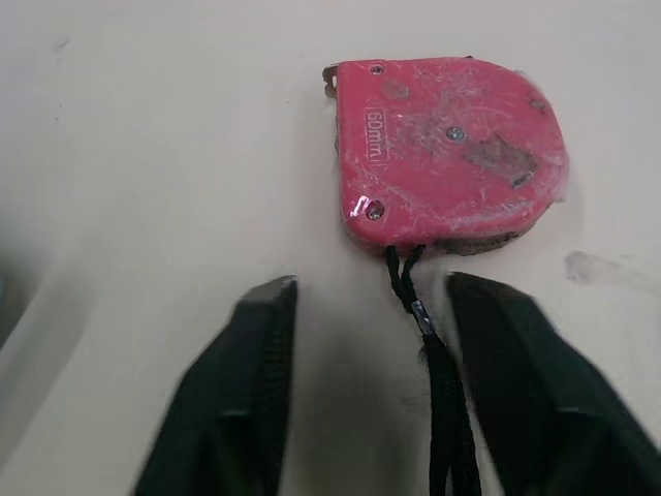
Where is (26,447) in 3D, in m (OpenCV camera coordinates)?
(-0.076, 0.049, 0.099)

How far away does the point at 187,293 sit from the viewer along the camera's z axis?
115 millimetres

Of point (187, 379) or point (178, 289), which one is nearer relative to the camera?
point (187, 379)

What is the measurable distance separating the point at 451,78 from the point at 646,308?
83 mm

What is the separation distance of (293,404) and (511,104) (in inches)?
3.88

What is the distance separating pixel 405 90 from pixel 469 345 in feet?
0.235

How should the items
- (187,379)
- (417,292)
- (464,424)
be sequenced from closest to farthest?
(187,379), (464,424), (417,292)

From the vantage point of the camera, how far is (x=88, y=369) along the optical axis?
10.7 cm

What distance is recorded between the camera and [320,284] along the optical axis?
0.114m

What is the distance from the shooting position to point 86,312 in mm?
113

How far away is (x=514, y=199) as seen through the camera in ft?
0.321

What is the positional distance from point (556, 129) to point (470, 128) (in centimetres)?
2.3

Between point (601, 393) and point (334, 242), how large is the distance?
0.075 meters

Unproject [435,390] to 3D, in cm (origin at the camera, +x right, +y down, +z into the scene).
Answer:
(2.4, 3.2, 9.2)

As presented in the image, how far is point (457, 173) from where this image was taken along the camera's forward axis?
4.00 inches

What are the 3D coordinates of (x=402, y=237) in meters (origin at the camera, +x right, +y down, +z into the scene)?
(0.017, -0.003, 0.097)

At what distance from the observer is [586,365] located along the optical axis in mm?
66

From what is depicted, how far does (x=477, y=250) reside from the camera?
108mm

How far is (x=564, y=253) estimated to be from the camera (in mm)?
117

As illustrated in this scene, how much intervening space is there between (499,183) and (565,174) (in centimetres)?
1.9

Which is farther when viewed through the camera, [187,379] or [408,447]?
[408,447]

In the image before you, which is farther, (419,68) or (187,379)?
(419,68)

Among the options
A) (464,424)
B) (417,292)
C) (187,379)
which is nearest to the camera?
(187,379)
